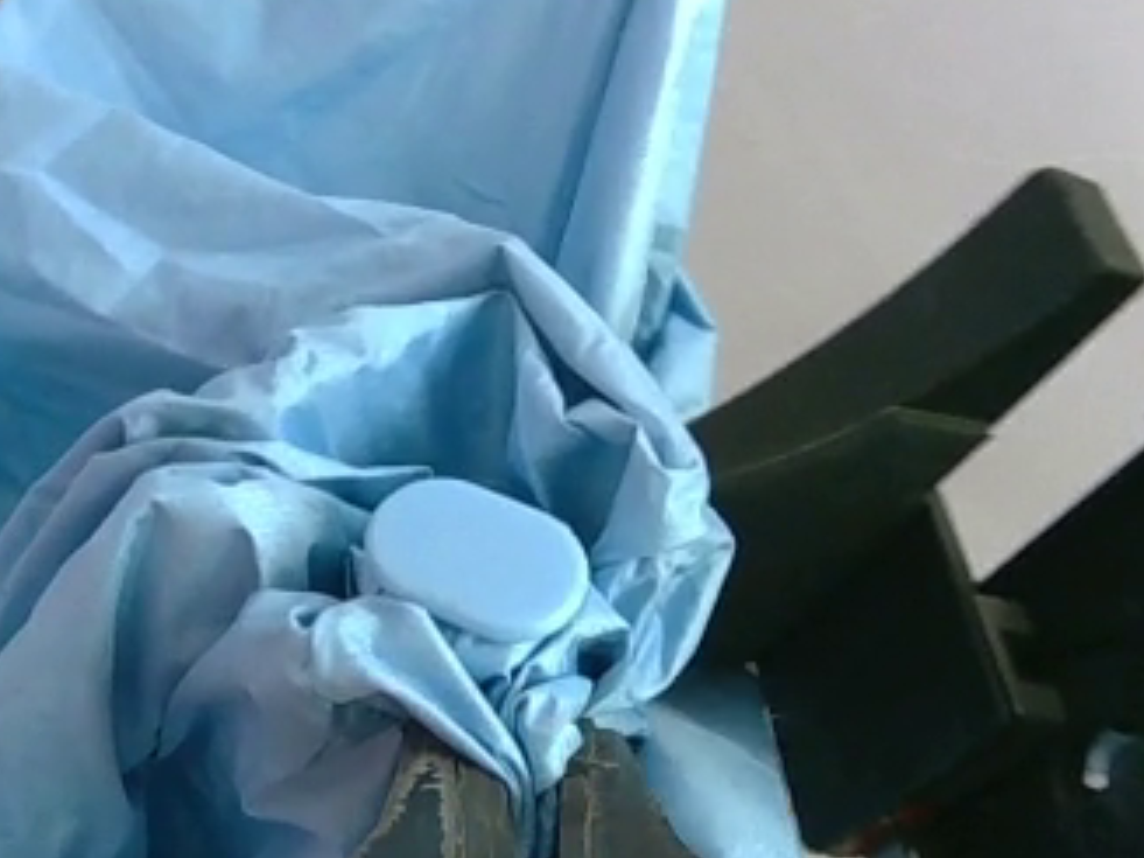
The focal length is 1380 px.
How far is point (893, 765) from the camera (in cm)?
20.7
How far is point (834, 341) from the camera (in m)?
0.198
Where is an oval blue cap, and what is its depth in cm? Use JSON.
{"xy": [460, 548], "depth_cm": 14.1}
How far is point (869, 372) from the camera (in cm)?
19.3
